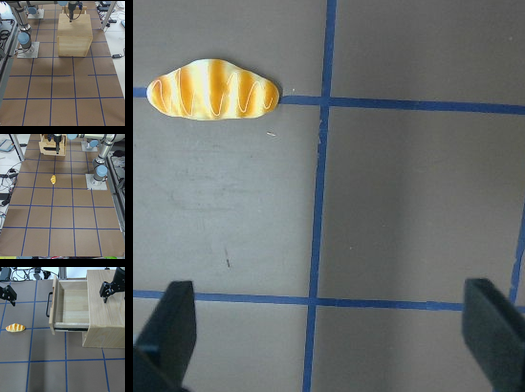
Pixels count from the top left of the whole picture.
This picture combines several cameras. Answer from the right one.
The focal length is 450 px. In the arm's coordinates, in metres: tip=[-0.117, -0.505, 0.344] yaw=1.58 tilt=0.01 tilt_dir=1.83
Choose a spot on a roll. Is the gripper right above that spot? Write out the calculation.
Roll: pixel (211, 90)
Where the gripper would land: (309, 151)
Gap right in the picture ≈ -0.100 m
Gap up in the picture ≈ 0.069 m
Picture right, in the arm's axes = (cos(yaw), sin(yaw)) = (cos(1.58), sin(1.58)) = (-0.009, 1.000)
Picture up, in the arm's axes = (-sin(yaw), cos(yaw)) = (-1.000, -0.009)
Move = gap right × picture right + gap up × picture up = -0.100 × (-0.009, 1.000) + 0.069 × (-1.000, -0.009) = (-0.068, -0.101) m
Goal = tip + move = (-0.117, -0.505) + (-0.068, -0.101) = (-0.185, -0.606) m
Distance to move = √((-0.068)² + (-0.101)²) = 0.122 m
Lined up (within 0.02 m)? 0.122 ≥ 0.02, so no
